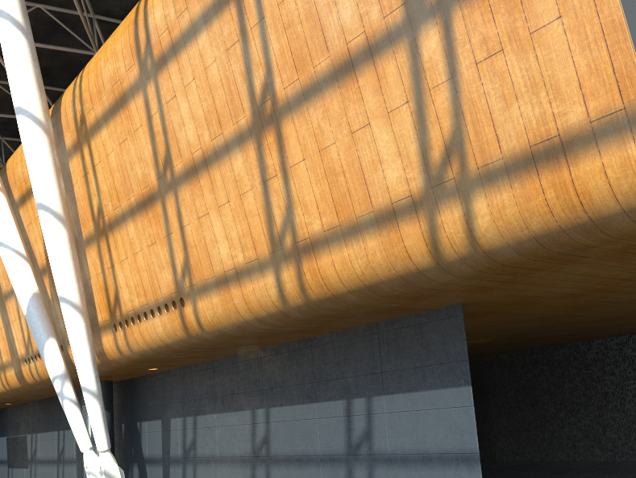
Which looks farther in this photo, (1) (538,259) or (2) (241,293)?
(2) (241,293)

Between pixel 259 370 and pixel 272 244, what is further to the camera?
pixel 259 370

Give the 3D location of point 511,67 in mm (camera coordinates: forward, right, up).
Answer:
(6091, 1634, 1441)

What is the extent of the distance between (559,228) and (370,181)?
2.18 meters

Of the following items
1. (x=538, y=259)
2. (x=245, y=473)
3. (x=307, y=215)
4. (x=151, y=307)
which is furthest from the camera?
(x=245, y=473)

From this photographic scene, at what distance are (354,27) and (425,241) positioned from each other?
2.30 meters

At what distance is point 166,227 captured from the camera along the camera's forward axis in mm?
11013

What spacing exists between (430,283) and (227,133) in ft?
11.5

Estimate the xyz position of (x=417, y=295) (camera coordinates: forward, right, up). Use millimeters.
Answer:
(8145, 1143, -646)

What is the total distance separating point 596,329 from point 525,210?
355 inches

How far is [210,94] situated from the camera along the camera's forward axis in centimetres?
953

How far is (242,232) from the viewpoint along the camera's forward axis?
9.49 meters

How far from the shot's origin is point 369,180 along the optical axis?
756 centimetres

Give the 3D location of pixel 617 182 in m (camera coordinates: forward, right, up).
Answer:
(5.54, 2.33, 0.43)

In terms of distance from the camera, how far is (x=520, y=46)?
19.7ft

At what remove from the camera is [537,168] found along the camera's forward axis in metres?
6.03

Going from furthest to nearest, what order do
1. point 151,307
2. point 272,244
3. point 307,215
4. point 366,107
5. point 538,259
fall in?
point 151,307 > point 272,244 > point 307,215 > point 366,107 > point 538,259

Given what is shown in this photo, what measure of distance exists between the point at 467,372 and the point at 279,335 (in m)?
3.24

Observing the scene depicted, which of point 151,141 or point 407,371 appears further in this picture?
point 151,141

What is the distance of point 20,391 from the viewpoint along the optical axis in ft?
62.1

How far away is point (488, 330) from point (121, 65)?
7.60 meters

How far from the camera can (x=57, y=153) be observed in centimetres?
1321

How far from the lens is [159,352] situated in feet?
40.6
